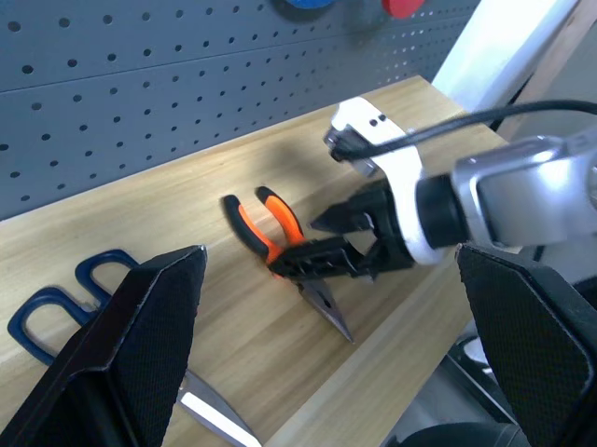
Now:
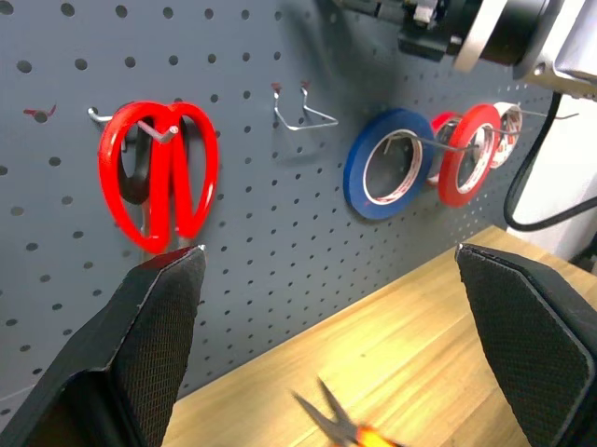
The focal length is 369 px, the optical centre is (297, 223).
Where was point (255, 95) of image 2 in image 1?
out of view
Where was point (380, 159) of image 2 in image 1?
out of view
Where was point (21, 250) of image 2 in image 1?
out of view
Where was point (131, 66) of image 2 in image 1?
out of view
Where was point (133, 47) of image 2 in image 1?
out of view
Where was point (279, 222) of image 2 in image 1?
out of view
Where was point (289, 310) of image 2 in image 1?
[177, 119]
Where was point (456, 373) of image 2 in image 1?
hidden
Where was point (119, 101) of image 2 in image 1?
out of view
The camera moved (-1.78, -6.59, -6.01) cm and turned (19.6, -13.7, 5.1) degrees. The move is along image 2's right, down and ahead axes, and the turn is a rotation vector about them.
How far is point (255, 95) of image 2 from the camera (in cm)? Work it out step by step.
In image 1: out of view, so can't triangulate
Estimated depth ~ 25.5 cm
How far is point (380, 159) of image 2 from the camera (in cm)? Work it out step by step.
In image 1: out of view, so can't triangulate
Estimated depth ~ 36.3 cm
